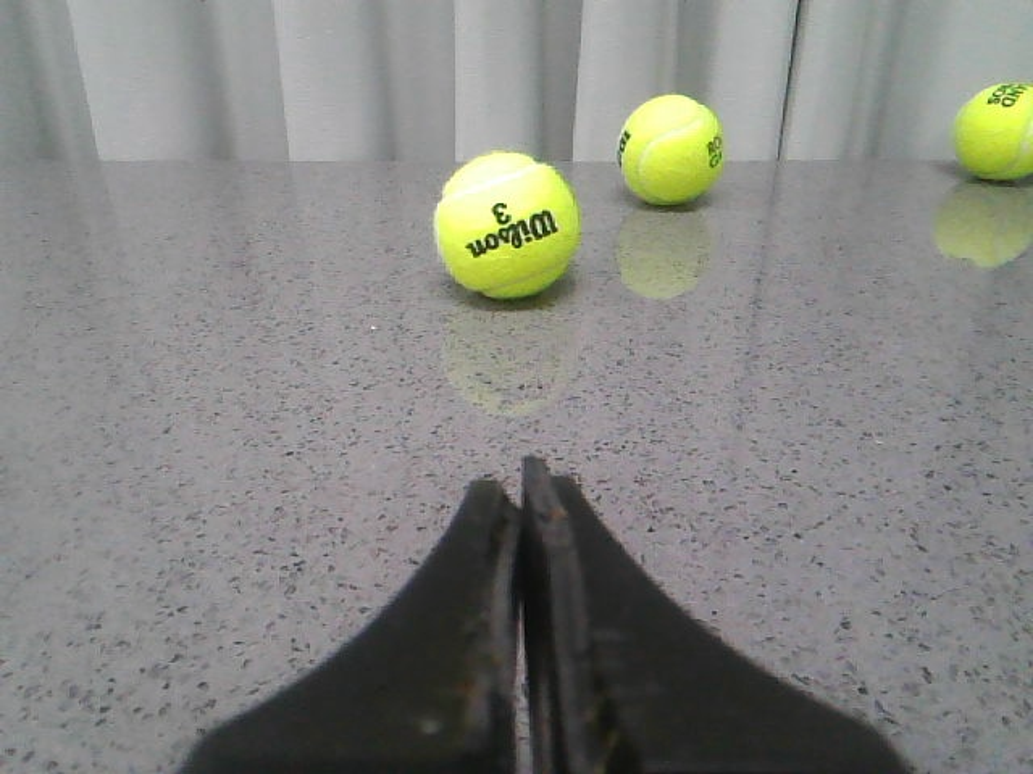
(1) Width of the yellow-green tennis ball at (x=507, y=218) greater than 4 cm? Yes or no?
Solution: Yes
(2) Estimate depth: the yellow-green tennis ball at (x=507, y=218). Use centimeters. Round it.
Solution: Roughly 36 cm from the viewpoint.
